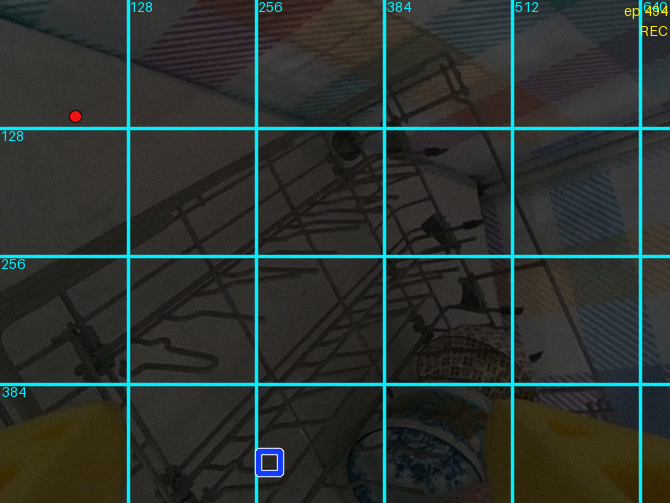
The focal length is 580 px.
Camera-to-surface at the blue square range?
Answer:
approx. 47.0 centimeters
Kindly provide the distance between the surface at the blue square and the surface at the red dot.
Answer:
approx. 31.1 centimeters
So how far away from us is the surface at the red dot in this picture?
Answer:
approx. 41.5 centimeters
